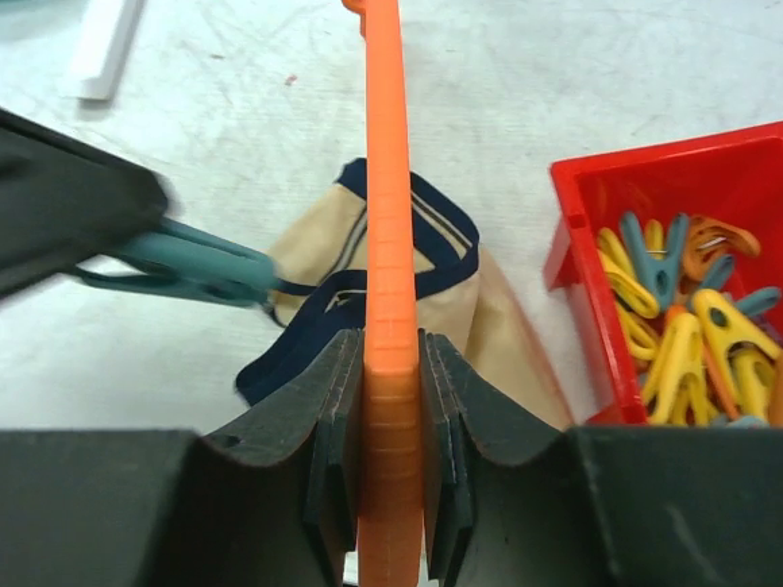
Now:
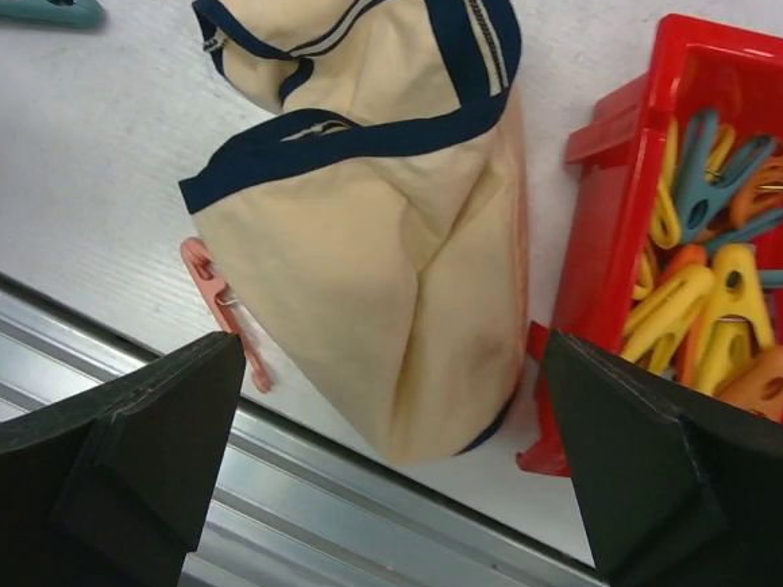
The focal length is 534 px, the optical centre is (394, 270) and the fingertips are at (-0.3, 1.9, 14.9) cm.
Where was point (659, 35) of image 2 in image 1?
[553, 178]
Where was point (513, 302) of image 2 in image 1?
[554, 403]
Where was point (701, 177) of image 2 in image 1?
[648, 257]
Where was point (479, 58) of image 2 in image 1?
[440, 237]
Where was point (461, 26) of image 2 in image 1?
[420, 223]
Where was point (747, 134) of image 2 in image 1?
[667, 219]
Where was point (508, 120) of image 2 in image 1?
[488, 271]
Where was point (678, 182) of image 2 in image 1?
[636, 269]
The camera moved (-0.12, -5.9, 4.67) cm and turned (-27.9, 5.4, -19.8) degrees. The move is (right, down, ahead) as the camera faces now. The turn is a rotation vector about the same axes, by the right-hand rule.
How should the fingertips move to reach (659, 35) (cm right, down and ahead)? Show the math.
In image 1: (553, 178)
Lens distortion: small
Corrected for the turn = (553, 178) rotated by (27.9, -5.4, 19.8) degrees = (601, -58)
Shift in y = -58 - 35 = -93 px
Pixels from centre = -58 - 270 = -328 px
Depth = (focal length * move down - pixels from centre * move ahead) / shift = (534 * (-5.9) - (-328) * 4.67) / (-93) = (-3150.6 - (-1531.76)) / (-93) = -1618.84 / (-93) = 17.4 cm
Right of the camera ≈ 8.8 cm
Down from the camera ≈ -7.8 cm
Offset = (right, down, depth) - fingertips = (8.8, -7.8, 17.4) - (-0.3, 1.9, 14.9) = (9.1, -9.7, 2.5) cm
Is that point where the fingertips would close? no
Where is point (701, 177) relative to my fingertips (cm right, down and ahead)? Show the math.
In image 1: (648, 257)
Lens distortion: small
Corrected for the turn = (648, 257) rotated by (27.9, -5.4, 19.8) degrees = (645, 74)
Shift in y = 74 - 177 = -103 px
Pixels from centre = 74 - 270 = -196 px
Depth = (focal length * move down - pixels from centre * move ahead) / shift = (534 * (-5.9) - (-196) * 4.67) / (-103) = (-3150.6 - (-915.32)) / (-103) = -2235.28 / (-103) = 21.7 cm
Right of the camera = (x - centre x) * depth / focal length = (701 - 394) * 21.7 / 534 = 12.5 cm
Down from the camera = (y - centre y) * depth / focal length = (177 - 270) * 21.7 / 534 = -3.8 cm
Offset = (right, down, depth) - fingertips = (12.5, -3.8, 21.7) - (-0.3, 1.9, 14.9) = (12.8, -5.7, 6.8) cm
Is that point where the fingertips would close? no
